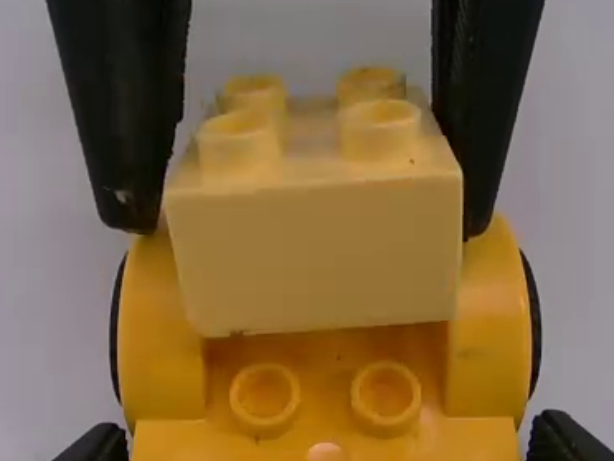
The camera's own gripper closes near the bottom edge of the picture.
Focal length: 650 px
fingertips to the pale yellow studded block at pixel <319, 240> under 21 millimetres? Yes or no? no
